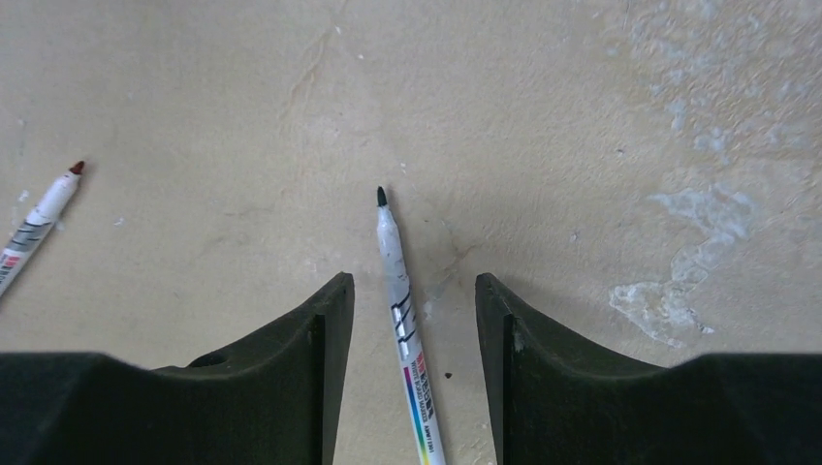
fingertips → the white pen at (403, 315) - 23 millimetres
